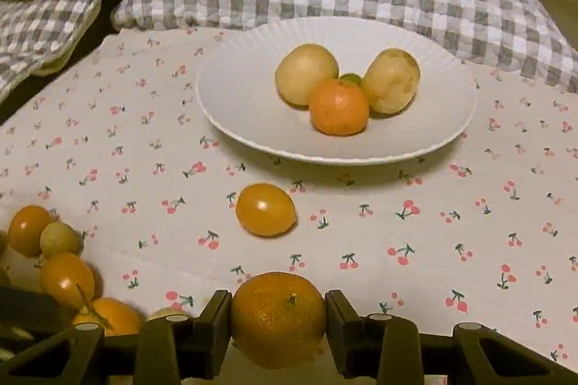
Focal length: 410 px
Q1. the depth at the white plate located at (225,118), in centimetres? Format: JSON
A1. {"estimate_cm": 27}

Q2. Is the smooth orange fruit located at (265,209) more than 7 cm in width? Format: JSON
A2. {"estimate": false}

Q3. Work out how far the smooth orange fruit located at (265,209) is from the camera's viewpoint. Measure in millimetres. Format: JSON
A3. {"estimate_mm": 233}

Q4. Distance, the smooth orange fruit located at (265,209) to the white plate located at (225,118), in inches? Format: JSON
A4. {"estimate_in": 3}

